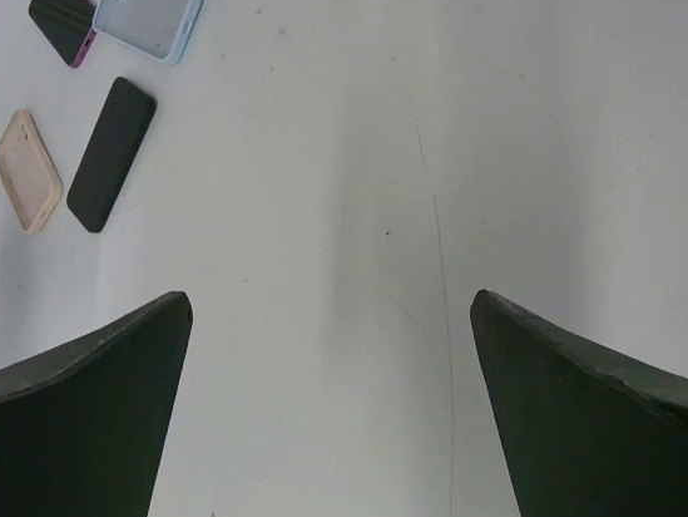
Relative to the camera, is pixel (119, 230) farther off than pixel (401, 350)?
Yep

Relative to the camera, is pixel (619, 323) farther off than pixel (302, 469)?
Nope

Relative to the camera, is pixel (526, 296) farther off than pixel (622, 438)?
Yep

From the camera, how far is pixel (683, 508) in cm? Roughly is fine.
Approximately 7 cm

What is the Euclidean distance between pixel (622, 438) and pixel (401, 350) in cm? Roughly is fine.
Approximately 23 cm

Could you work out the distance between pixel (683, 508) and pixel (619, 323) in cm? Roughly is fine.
Approximately 20 cm

